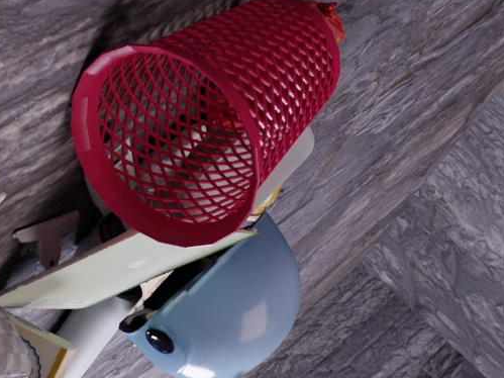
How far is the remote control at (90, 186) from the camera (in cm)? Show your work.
Edges: (117, 145), (103, 216)
Physical size across the line of sight ≈ 7.5 cm
Apparent size = √((117 − 103)² + (216 − 145)²) = 72 px
Focal length ≈ 930 px
Distance = focal length × physical size ÷ apparent size = 930 × 7.5 ÷ 72 = 96.9 cm
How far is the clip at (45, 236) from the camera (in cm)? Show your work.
Edges: (13, 238), (79, 215)
Physical size across the line of sight ≈ 7.3 cm
Apparent size = √((79 − 13)² + (238 − 215)²) = 70 px
Distance = focal length × physical size ÷ apparent size = 930 × 7.3 ÷ 70 = 97.0 cm
